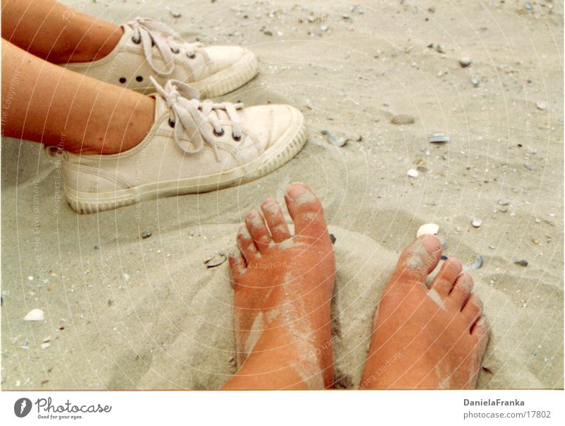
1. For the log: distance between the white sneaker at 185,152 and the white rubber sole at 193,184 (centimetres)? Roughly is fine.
Straight line: 3 cm.
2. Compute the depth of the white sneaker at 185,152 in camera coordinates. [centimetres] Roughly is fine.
I'd estimate 81 cm.
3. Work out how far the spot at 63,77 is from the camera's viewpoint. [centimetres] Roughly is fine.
Roughly 75 cm from the viewpoint.
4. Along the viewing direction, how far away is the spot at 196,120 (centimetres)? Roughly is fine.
Its depth is about 81 cm.
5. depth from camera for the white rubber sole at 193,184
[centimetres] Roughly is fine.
Roughly 82 cm.
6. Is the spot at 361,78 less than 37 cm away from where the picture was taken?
No
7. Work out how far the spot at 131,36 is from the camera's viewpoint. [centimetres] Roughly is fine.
The spot at 131,36 sits about 88 cm away.
